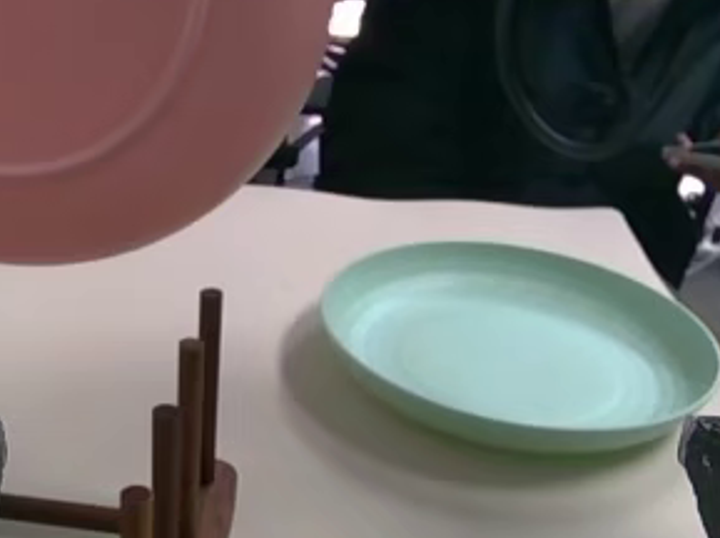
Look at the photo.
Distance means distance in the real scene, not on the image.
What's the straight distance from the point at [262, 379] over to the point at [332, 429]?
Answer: 4.9 cm.
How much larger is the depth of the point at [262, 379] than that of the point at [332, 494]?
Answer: 7.3 cm.
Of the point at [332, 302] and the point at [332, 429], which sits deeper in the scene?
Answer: The point at [332, 302].
